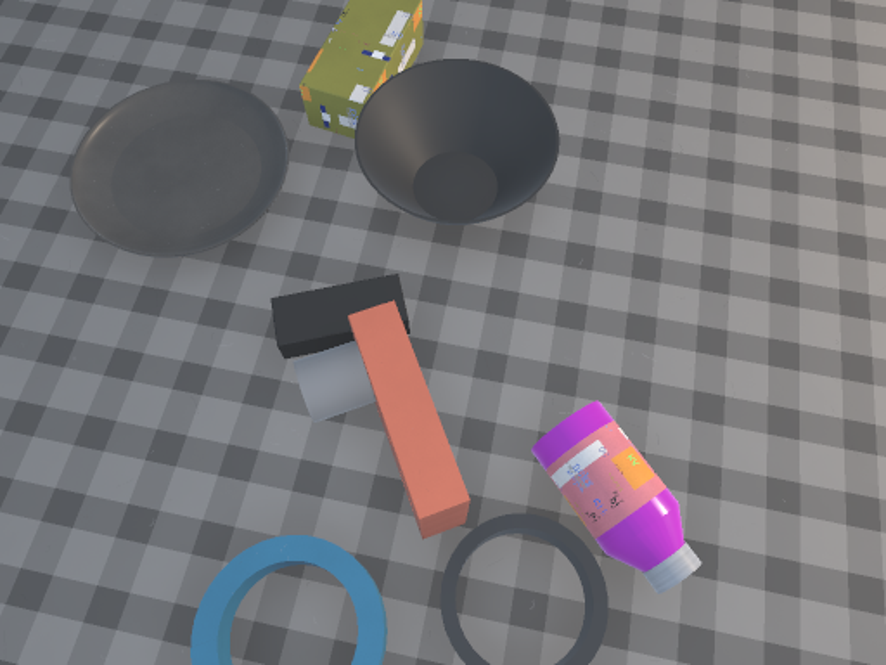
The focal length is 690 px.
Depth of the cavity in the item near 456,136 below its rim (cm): 5.6
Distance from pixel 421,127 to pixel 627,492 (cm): 30.0
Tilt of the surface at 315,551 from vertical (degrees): 90
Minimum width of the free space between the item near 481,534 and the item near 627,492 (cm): 0.7
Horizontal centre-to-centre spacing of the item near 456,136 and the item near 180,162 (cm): 20.3
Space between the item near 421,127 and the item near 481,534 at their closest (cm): 18.0
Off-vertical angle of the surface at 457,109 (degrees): 33
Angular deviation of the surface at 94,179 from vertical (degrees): 67
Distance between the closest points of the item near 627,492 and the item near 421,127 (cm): 13.1
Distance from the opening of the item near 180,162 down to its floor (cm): 1.3
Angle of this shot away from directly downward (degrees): 24
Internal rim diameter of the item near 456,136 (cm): 13.4
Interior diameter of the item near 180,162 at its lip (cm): 15.7
